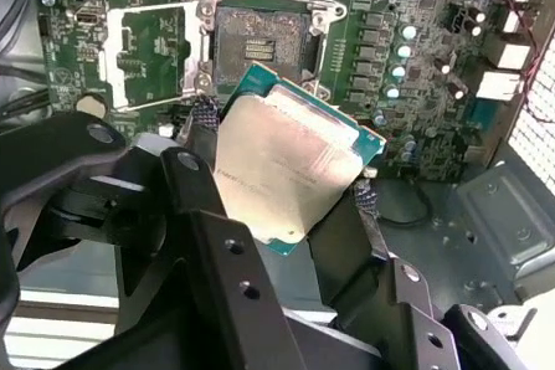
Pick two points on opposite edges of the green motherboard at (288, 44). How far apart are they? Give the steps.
True span ≈ 28.4 cm
Edges: (44, 44), (482, 44)
Span in the image = 482 − 44 = 438 px
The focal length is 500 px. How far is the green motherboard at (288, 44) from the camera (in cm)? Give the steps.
Depth = focal length × true span ÷ span in the image = 500 × 28.4 ÷ 438 = 32.4 cm
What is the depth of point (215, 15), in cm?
30.6
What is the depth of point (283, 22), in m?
0.31
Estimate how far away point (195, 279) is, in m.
0.08
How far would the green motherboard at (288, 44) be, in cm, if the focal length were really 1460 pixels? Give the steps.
Depth = focal length × true span ÷ span in the image = 1460 × 28.4 ÷ 438 = 94.7 cm
